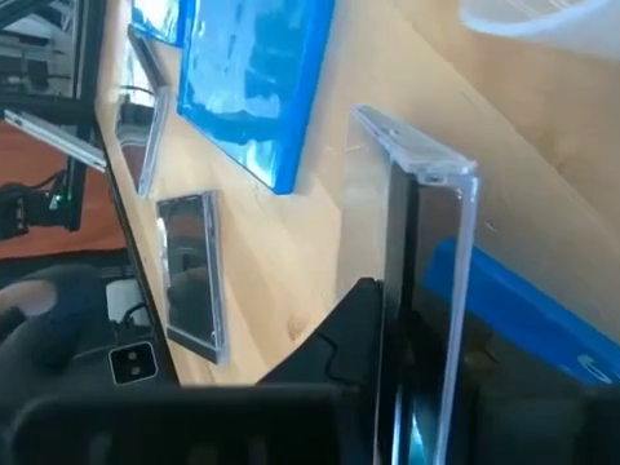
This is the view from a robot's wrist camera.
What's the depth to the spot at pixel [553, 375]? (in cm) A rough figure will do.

6

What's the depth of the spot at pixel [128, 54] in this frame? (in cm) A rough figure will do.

50

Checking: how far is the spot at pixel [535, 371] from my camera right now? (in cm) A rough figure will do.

6

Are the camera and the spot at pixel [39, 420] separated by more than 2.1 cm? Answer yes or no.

Yes

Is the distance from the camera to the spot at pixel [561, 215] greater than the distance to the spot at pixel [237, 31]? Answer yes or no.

No

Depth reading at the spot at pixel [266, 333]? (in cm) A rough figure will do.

29

